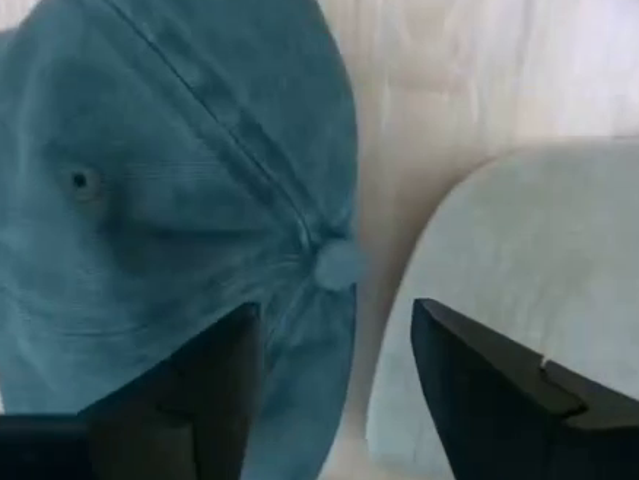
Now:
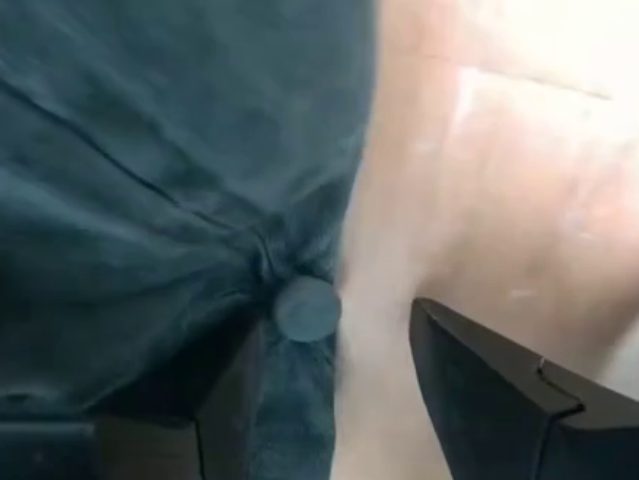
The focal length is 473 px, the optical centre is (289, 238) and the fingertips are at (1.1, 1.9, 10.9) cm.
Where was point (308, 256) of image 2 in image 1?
[335, 222]
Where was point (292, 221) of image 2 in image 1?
[320, 197]
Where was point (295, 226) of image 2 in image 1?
[322, 201]
